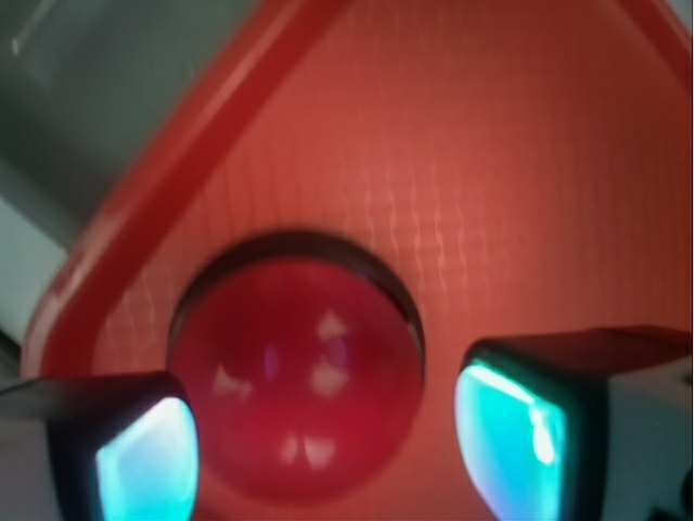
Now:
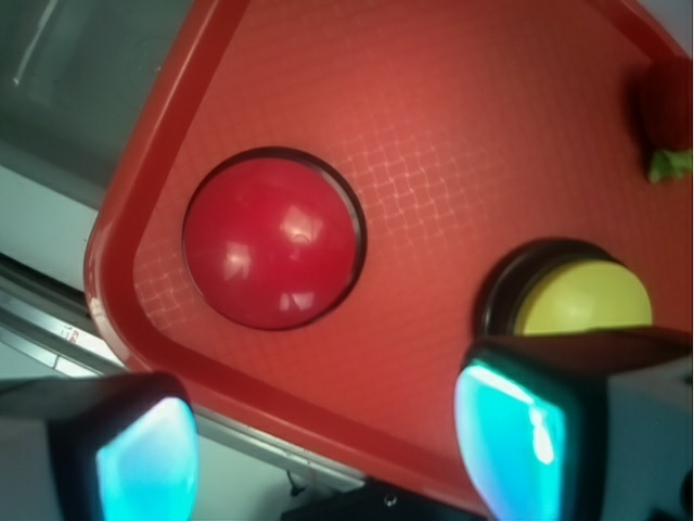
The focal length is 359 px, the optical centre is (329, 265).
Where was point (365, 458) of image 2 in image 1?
out of view
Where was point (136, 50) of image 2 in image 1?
[171, 43]
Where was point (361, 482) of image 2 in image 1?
out of view
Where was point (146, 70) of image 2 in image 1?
[179, 72]
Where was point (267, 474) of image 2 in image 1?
out of view
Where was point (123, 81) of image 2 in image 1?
[145, 79]
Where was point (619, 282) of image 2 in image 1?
out of view
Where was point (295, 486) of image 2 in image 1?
out of view
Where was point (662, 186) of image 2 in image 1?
out of view
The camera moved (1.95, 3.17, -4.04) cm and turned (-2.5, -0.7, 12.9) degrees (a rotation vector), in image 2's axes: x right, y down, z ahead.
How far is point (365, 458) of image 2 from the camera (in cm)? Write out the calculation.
Same point in image 1: out of view, so can't triangulate
Depth: about 18.3 cm
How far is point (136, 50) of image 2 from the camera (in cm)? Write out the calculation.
Same point in image 1: (171, 43)
Lens distortion: too large to triangulate
Depth: about 16.4 cm
